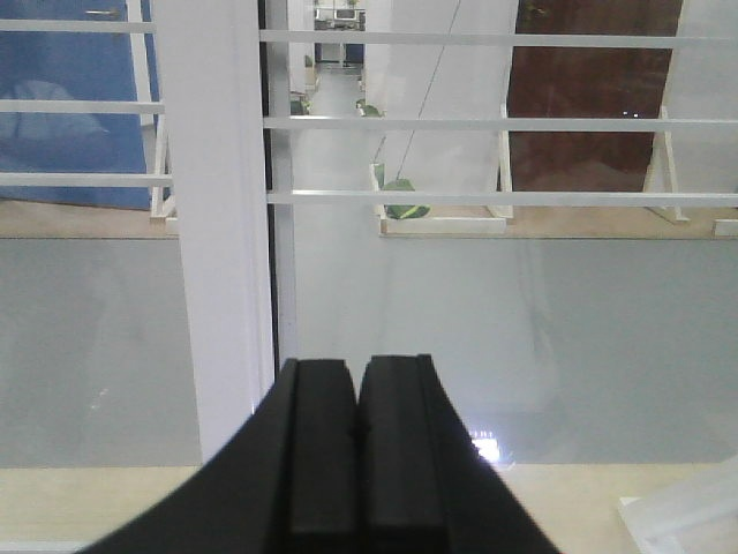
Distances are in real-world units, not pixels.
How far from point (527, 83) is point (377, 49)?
12.9 cm

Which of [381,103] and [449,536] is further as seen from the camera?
[381,103]

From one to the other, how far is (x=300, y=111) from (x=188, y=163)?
0.104 meters

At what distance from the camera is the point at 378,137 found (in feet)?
1.596

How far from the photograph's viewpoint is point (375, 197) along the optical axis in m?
0.519

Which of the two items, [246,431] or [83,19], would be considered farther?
[83,19]

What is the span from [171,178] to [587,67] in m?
0.365

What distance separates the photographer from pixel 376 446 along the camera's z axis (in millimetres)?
85

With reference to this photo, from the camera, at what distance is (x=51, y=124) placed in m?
0.532

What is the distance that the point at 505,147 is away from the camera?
19.23 inches

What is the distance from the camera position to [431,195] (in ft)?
1.680

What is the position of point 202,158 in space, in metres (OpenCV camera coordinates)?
(-0.131, -0.078, 0.480)

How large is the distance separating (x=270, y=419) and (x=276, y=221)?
0.435m

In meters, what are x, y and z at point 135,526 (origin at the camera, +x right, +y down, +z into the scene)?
(-0.026, 0.032, 0.066)

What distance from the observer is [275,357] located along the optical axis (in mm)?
561

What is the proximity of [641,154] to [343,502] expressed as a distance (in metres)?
0.486

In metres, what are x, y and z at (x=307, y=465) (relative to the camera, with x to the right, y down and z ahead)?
(-0.008, 0.031, 0.084)

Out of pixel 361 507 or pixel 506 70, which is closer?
pixel 361 507

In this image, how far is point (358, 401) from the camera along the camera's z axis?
0.100 meters

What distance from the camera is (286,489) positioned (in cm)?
7.6

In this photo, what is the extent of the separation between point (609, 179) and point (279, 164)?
0.927ft
